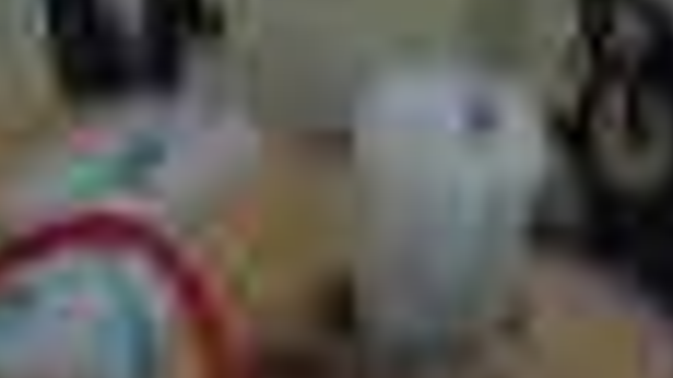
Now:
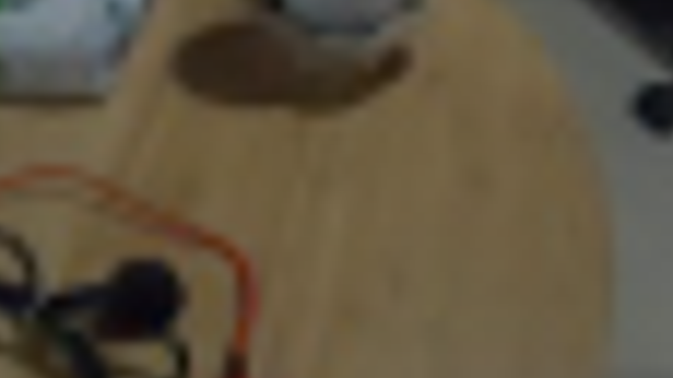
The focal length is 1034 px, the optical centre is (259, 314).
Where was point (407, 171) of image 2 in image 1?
out of view
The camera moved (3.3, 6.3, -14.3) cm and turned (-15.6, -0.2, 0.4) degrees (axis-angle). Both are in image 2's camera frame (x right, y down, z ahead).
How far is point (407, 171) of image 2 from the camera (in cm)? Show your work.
Match in image 1: out of view, so can't triangulate
Depth: about 58.8 cm
